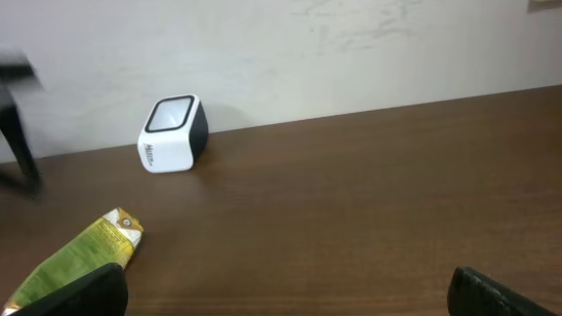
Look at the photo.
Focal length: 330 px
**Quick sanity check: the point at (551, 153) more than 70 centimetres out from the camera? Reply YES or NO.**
NO

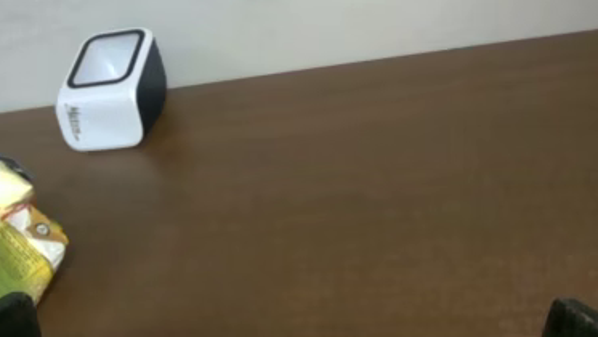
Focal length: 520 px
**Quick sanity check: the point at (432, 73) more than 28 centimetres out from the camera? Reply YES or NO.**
YES

